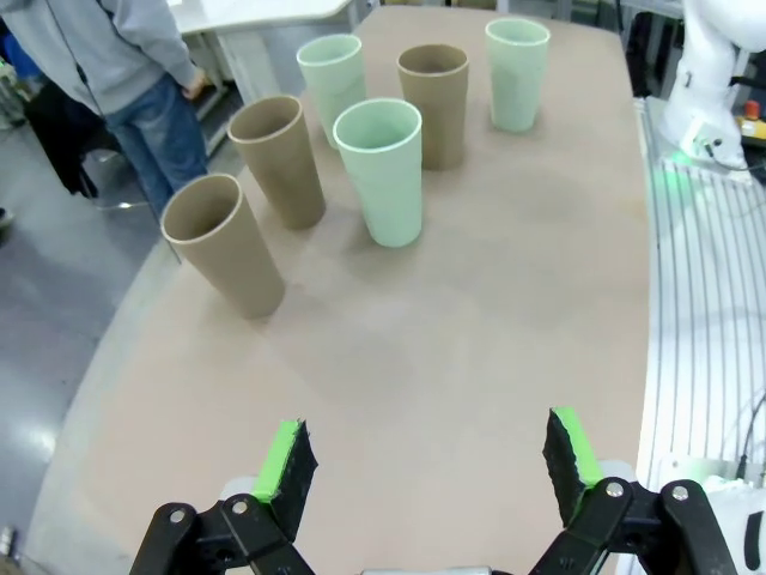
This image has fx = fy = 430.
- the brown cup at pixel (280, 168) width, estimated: 2.9 inches.
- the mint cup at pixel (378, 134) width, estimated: 2.9 inches.
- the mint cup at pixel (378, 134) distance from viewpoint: 18.2 inches.
